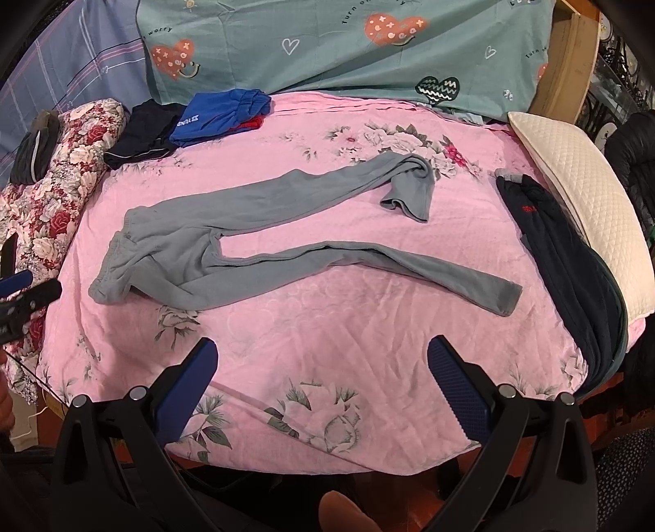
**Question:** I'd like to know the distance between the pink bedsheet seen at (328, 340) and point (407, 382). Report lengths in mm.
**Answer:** 100mm

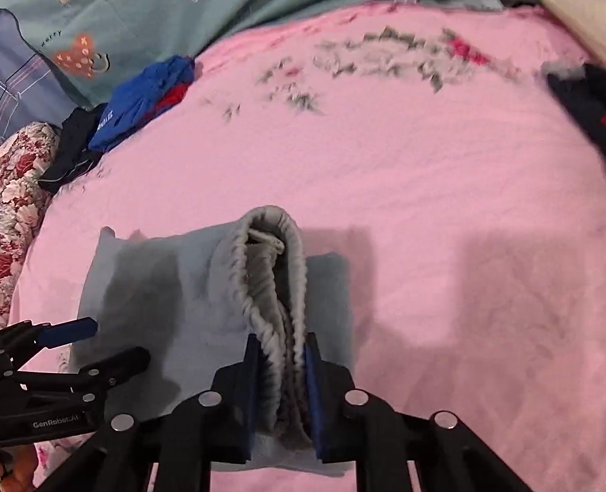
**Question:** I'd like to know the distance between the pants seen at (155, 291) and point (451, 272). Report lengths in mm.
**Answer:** 214mm

